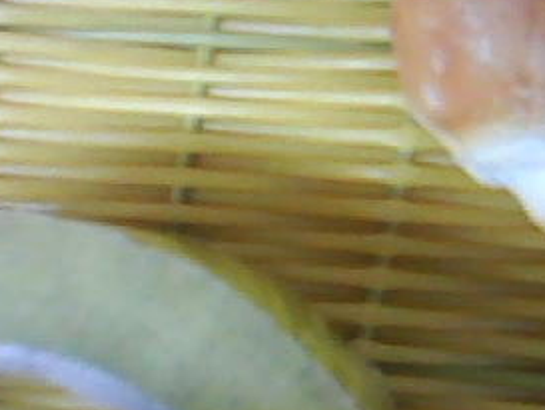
Work out whether point (2,187) or point (46,365) is the more distant one.
(A) point (2,187)
(B) point (46,365)
Answer: A
how far away is point (206,175) from point (46,365)
(A) 4.9 inches
(B) 2.2 inches
(C) 3.3 inches
Answer: B
Depth of point (132,201) from the viewer?
(A) 2.0 inches
(B) 6.3 inches
(C) 3.5 inches
Answer: B
